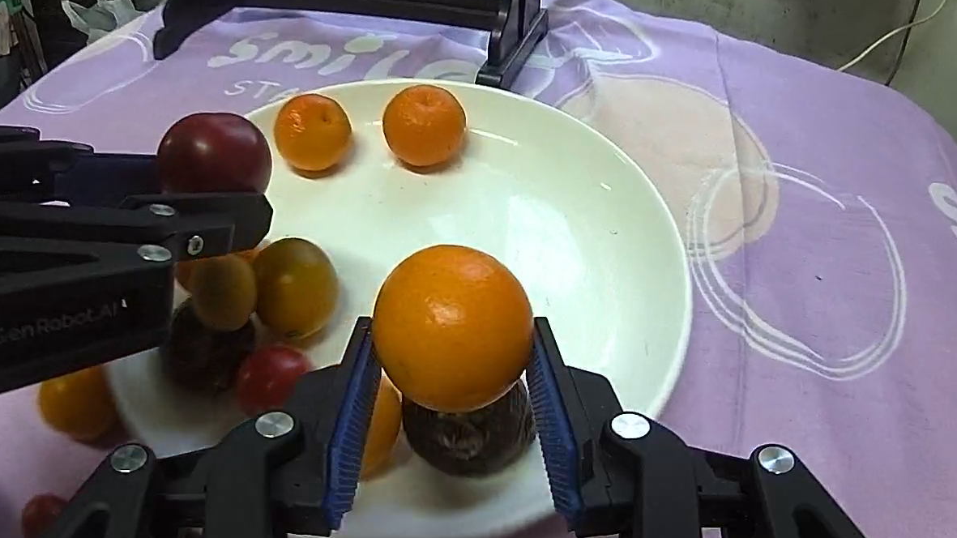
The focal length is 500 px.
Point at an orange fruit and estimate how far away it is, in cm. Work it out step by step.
Location: (421, 119)
Endpoints: (382, 126), (465, 126)
Apparent size = 465 − 382 = 83 px
Actual size ≈ 4.5 cm
Distance from the camera = focal length × actual size / apparent size = 500 × 4.5 / 83 = 27.1 cm
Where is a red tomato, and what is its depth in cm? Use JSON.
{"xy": [206, 152], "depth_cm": 13.9}
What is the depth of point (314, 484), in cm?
6.8
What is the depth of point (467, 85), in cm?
29.6
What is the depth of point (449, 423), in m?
0.147
